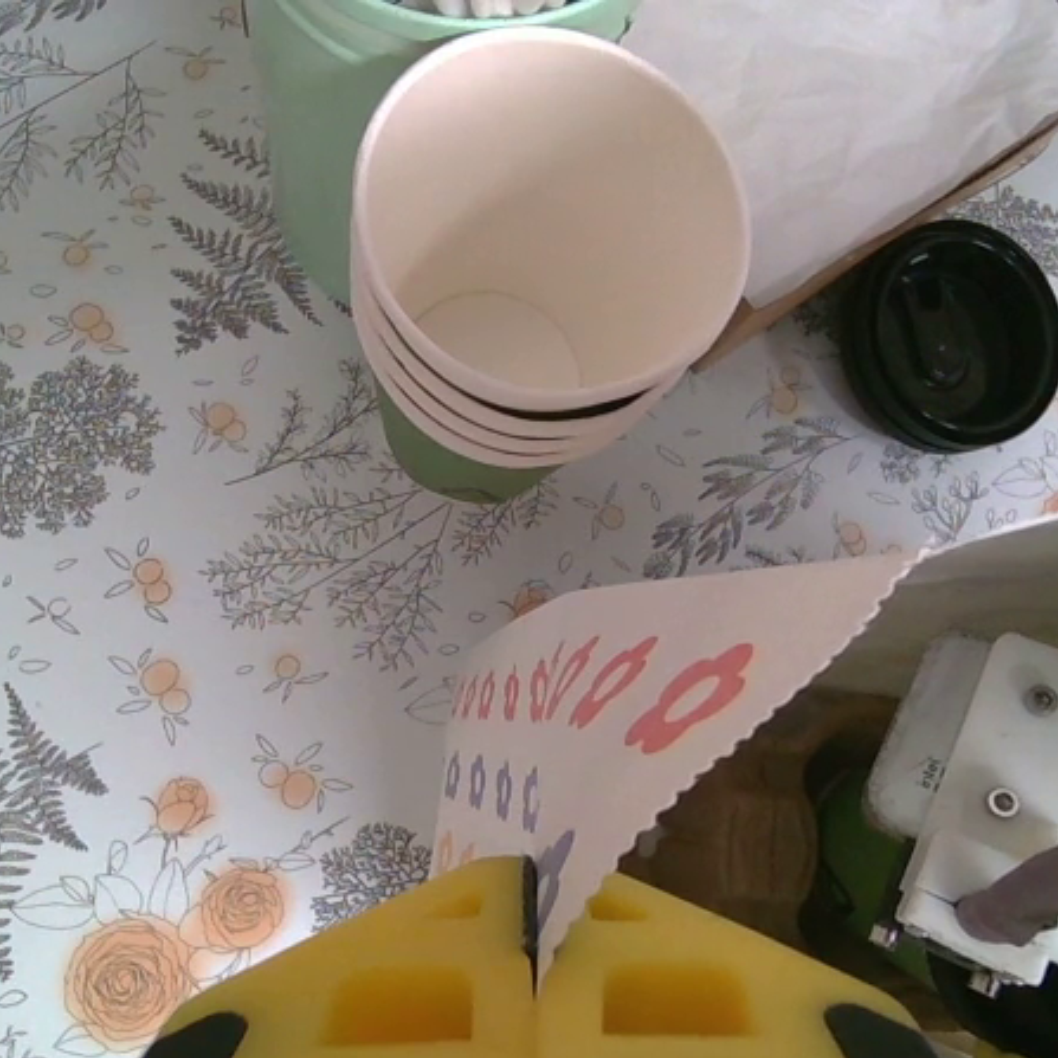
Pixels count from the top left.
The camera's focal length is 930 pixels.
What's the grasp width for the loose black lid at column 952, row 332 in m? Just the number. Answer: 0.091
